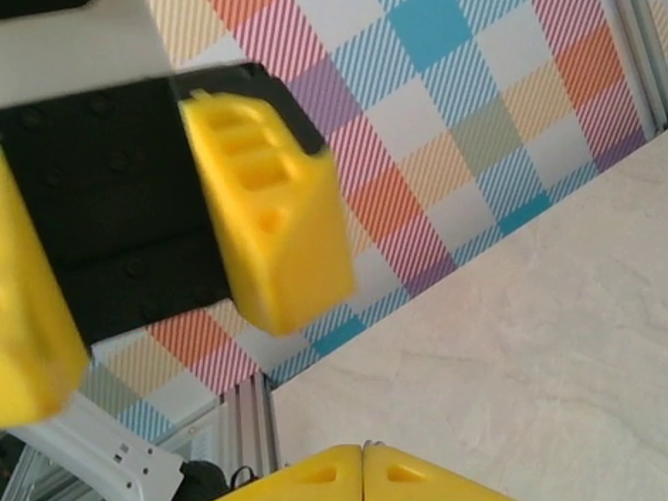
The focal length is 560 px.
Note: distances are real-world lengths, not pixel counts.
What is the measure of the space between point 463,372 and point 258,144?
564 millimetres

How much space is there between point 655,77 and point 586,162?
148 millimetres

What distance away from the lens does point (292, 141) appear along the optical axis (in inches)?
4.83

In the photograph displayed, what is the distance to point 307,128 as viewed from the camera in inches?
5.01

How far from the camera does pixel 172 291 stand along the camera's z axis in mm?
164

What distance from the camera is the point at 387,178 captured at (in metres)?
0.792

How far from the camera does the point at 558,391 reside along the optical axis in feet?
1.797

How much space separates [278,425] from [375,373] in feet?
0.503

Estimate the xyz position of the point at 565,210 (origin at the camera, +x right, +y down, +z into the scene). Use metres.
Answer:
(0.321, -0.055, 0.762)

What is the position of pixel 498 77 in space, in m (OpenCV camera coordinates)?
(0.227, -0.238, 0.764)

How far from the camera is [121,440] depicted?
19.93 inches

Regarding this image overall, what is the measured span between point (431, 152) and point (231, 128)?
0.688 m

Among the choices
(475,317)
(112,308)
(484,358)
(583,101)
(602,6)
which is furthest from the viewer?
(583,101)

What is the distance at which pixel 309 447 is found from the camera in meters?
0.688

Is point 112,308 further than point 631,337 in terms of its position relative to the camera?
No

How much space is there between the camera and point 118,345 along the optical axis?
82.2 cm

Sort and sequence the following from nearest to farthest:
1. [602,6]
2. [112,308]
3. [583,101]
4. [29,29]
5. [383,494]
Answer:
[383,494]
[29,29]
[112,308]
[602,6]
[583,101]

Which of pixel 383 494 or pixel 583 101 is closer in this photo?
pixel 383 494

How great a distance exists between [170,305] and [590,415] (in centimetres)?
46.8

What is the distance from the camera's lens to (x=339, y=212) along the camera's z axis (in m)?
0.114

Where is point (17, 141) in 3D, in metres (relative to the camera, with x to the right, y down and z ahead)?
(-0.077, -0.027, 0.139)

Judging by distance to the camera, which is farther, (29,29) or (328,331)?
(328,331)

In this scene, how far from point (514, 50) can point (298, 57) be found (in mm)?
294
